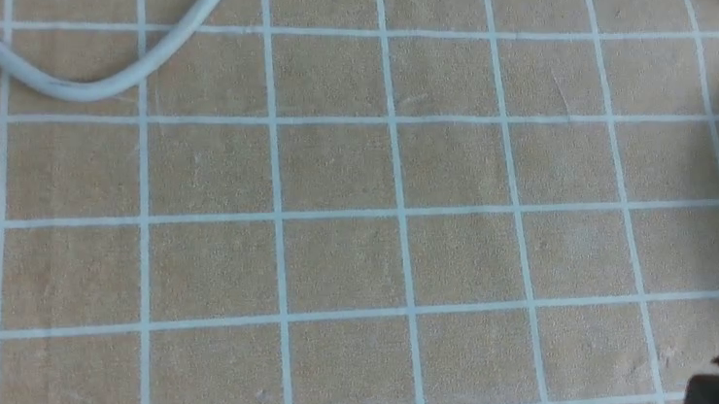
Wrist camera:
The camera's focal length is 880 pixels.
> From where this photo was taken, how far away is the surface at (x=11, y=254), in centimeters?
30.9
> What is the depth value of the surface at (x=55, y=323), in centimeters?
30.4
> Say the depth of the surface at (x=277, y=172). Measure in centimeters.
33.9
> Can you tell if the surface at (x=328, y=319) is closer to the camera than the surface at (x=622, y=131)? True or false?
true
